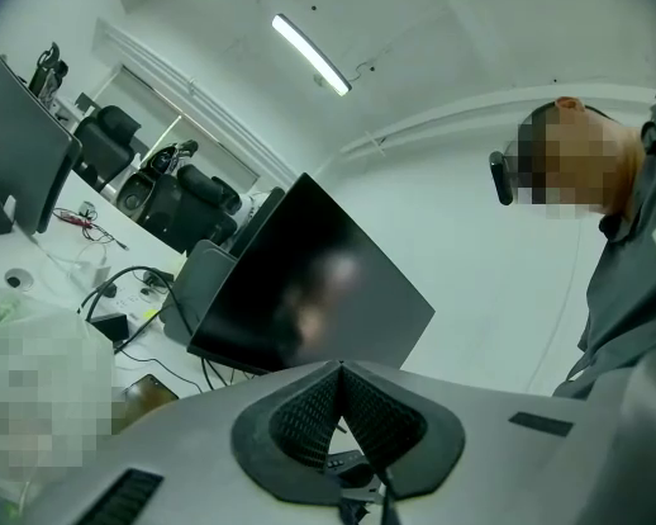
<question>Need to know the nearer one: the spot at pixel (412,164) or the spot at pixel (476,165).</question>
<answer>spot at pixel (476,165)</answer>
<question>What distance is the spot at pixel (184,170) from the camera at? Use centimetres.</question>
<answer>109.1</answer>
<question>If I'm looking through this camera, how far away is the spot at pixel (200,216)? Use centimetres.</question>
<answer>123.7</answer>
